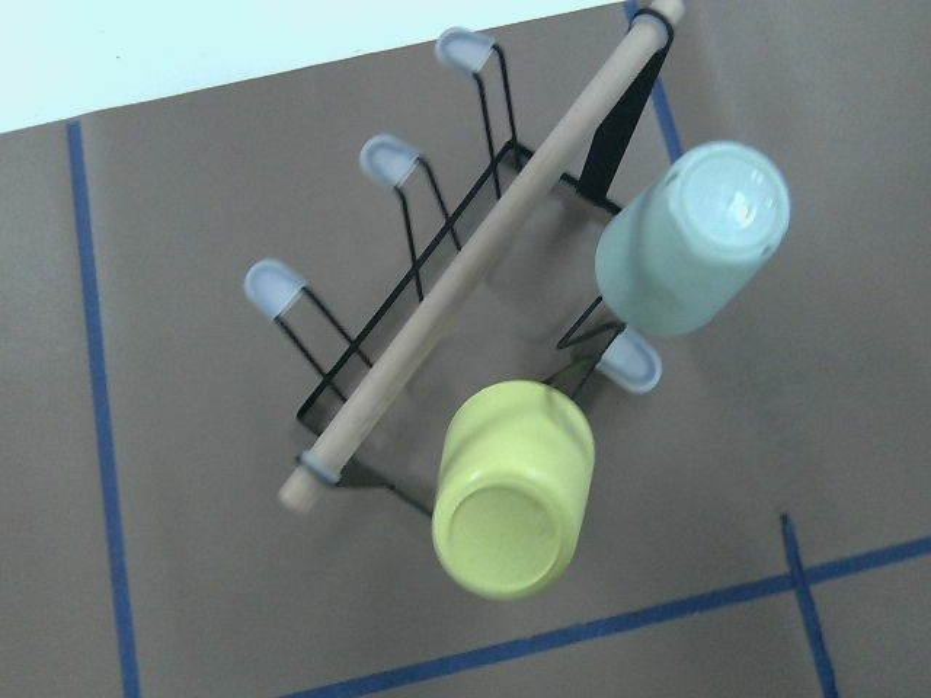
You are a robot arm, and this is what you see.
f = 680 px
Can I get the width of the green cup located at (682, 242)? 5.5 cm
What's the real length of the green cup located at (682, 242), longest dimension? 8.8 cm
